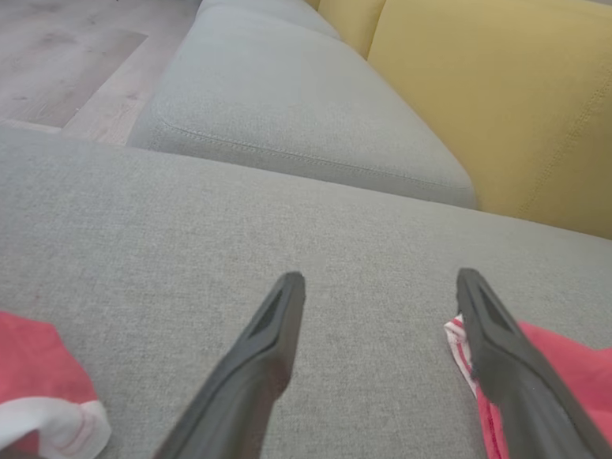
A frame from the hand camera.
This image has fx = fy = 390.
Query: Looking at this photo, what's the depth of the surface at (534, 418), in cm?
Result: 5.8 cm
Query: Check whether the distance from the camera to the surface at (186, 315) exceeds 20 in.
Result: nope
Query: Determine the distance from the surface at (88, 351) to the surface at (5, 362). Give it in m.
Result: 0.045 m
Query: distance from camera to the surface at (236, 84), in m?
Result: 0.657 m
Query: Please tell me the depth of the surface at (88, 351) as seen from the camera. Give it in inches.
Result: 7.8 in
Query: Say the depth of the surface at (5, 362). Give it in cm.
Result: 15.4 cm
